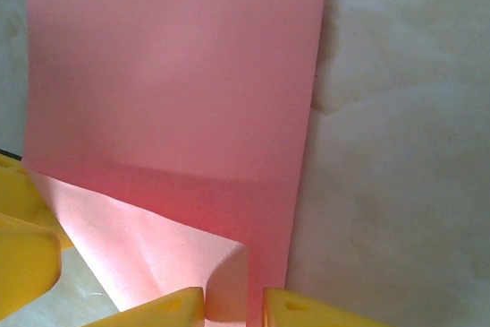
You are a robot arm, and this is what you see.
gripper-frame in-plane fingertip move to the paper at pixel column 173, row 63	left: 2.1 cm, up: 5.3 cm
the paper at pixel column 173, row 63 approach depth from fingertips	5.8 cm
